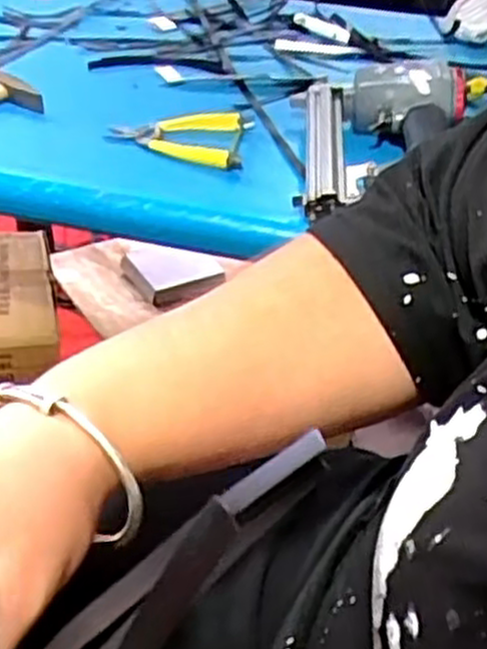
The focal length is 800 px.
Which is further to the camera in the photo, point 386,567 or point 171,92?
point 171,92

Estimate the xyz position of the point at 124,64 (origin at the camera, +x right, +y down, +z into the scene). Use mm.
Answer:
(-137, -299, 945)

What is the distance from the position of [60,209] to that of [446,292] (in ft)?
1.493

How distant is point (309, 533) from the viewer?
16.30 inches

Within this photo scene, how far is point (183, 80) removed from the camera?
2.988ft

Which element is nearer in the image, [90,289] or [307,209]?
[307,209]

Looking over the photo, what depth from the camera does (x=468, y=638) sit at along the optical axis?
212 millimetres

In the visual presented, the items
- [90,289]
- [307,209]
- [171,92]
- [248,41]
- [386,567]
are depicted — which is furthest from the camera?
[90,289]

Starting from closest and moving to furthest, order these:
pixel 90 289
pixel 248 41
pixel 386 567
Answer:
1. pixel 386 567
2. pixel 248 41
3. pixel 90 289

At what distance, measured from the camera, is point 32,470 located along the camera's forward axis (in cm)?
23.2

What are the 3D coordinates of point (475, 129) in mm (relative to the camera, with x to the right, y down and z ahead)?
(98, -82, 345)

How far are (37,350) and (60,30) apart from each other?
1.312 ft

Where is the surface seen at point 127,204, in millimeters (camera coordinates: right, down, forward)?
(-101, -104, 705)

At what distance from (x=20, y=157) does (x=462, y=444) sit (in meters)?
0.603

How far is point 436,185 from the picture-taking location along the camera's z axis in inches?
13.73

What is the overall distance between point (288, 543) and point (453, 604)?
19.9cm

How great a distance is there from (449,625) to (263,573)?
196 mm

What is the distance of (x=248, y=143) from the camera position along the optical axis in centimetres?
79.8

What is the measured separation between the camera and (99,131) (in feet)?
2.598

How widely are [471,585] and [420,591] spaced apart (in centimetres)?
2.3

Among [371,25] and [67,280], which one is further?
[67,280]

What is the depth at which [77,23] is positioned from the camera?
102.7 centimetres

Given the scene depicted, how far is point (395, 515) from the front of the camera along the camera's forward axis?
26.7 centimetres
